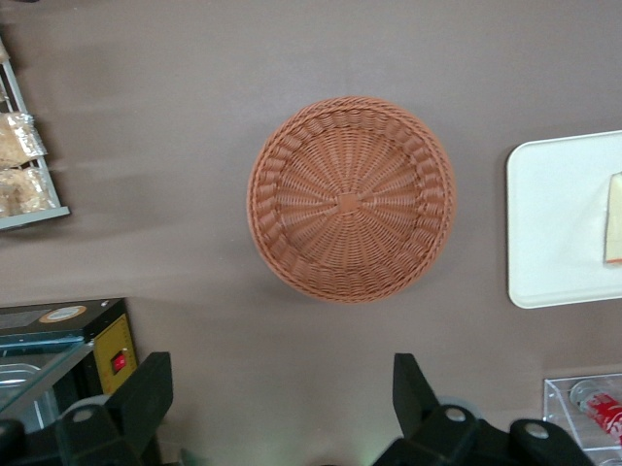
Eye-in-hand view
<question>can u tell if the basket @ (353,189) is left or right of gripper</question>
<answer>Should be right.</answer>
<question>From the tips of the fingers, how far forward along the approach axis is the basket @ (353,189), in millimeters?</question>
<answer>Something like 420 mm.</answer>
